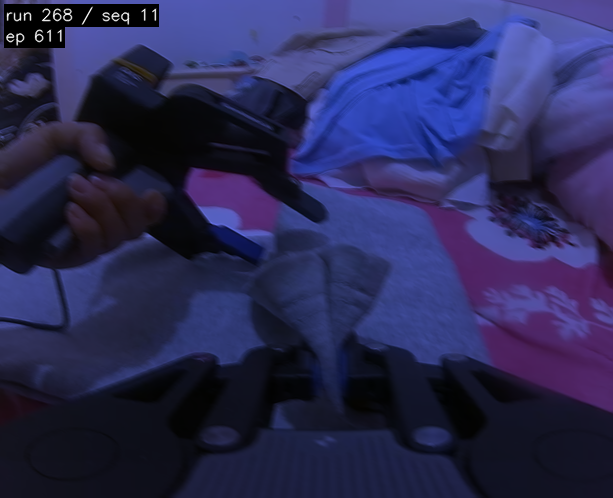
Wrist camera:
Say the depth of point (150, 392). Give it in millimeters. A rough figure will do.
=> 72
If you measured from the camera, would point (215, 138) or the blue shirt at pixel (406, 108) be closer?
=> point (215, 138)
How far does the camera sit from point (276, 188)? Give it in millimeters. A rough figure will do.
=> 246
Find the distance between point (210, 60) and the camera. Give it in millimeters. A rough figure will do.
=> 1487
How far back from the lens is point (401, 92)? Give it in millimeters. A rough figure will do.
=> 430
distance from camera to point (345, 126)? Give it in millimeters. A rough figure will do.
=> 410
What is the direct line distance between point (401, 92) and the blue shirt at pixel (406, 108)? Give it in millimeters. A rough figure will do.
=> 31
